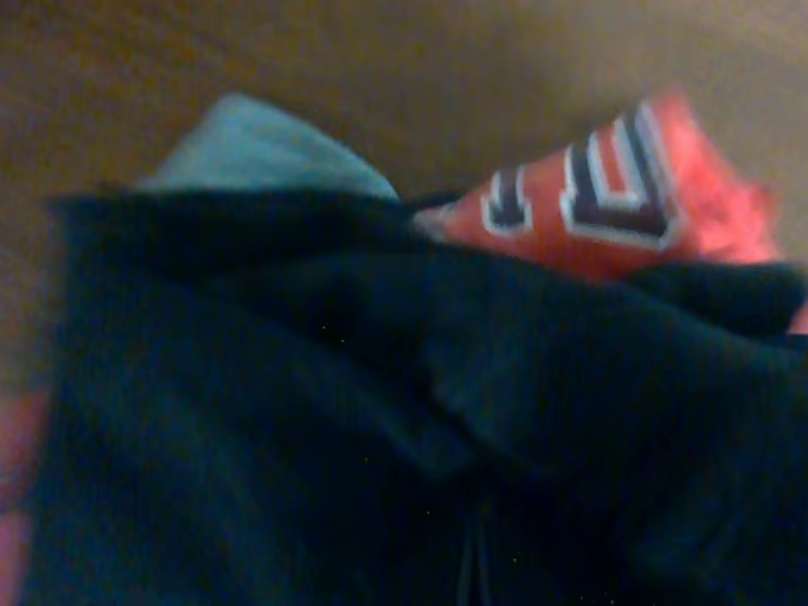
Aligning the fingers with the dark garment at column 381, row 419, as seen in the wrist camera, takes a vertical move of 0.011 m up.
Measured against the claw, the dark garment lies left.
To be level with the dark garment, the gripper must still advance 0.007 m.
